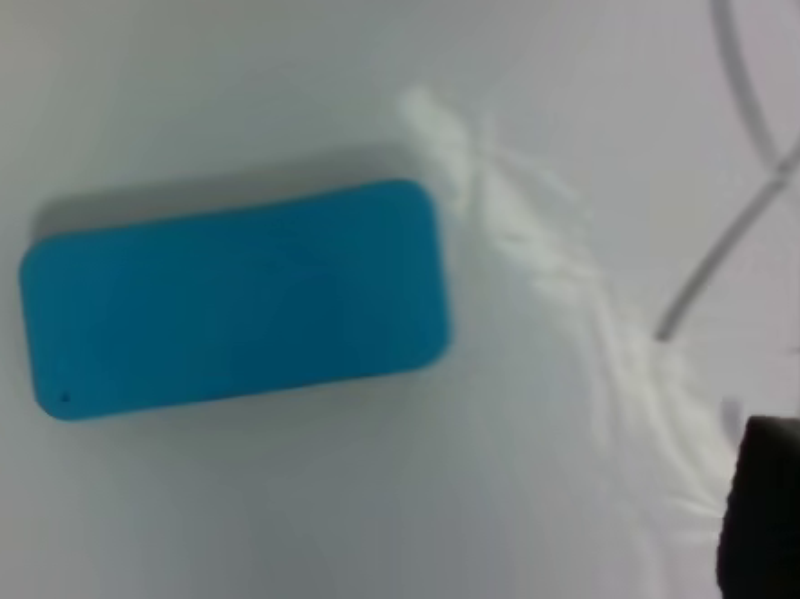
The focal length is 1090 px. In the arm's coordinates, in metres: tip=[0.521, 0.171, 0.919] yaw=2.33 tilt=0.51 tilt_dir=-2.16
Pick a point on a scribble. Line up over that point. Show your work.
Scribble: pixel (780, 167)
Going straight down, the gripper lands at: (334, 447)
Error right in the image ≈ 0.106 m
Error up in the image ≈ 0.065 m
Image right, in the arm's axes = (cos(yaw), sin(yaw)) = (cos(2.33), sin(2.33)) = (-0.688, 0.725)
Image up, in the arm's axes = (-sin(yaw), cos(yaw)) = (-0.725, -0.688)
Move = error right · image right + error up · image up = 0.106 · (-0.688, 0.725) + 0.065 · (-0.725, -0.688) = (-0.120, 0.032) m
New position = tip + move = (0.521, 0.171) + (-0.120, 0.032) = (0.401, 0.203) m
Length of the move = √((-0.120)² + 0.032²) = 0.124 m
Lined up before the move (within 0.02 m)? 0.124 ≥ 0.02, so no
